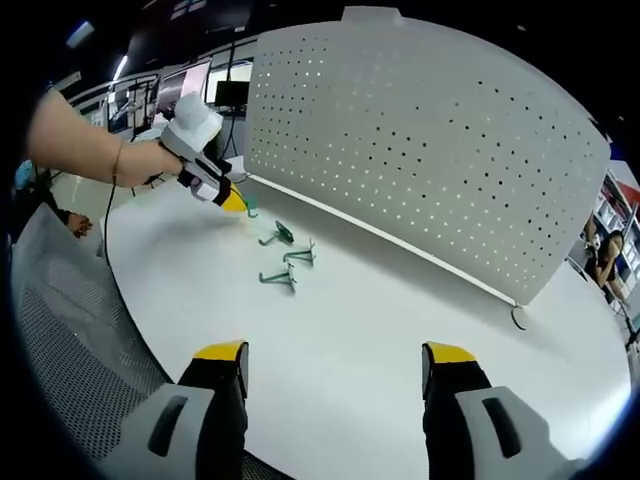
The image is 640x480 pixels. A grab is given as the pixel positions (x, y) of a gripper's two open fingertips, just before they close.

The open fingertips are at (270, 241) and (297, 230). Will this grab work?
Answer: Yes

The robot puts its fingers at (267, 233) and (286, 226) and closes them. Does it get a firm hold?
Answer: Yes

